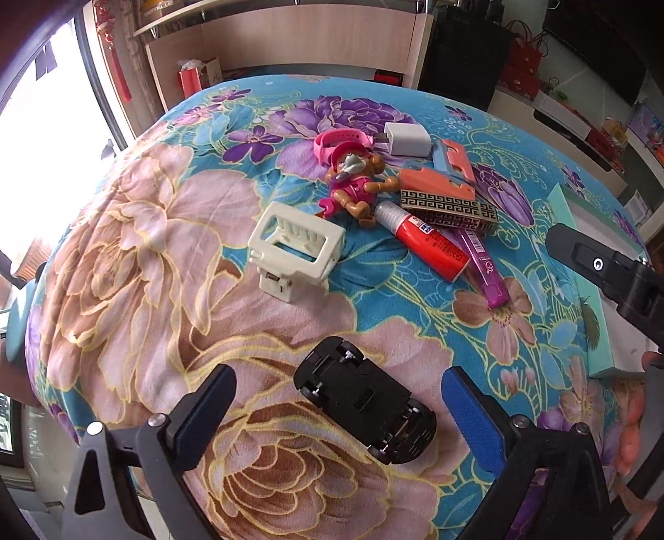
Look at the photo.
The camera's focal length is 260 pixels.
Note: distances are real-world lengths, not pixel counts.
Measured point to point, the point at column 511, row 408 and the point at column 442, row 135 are 308 millimeters apart.
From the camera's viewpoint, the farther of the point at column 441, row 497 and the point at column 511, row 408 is the point at column 511, row 408.
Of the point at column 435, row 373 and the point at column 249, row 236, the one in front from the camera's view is the point at column 435, row 373.
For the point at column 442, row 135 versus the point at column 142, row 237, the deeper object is the point at column 442, row 135.
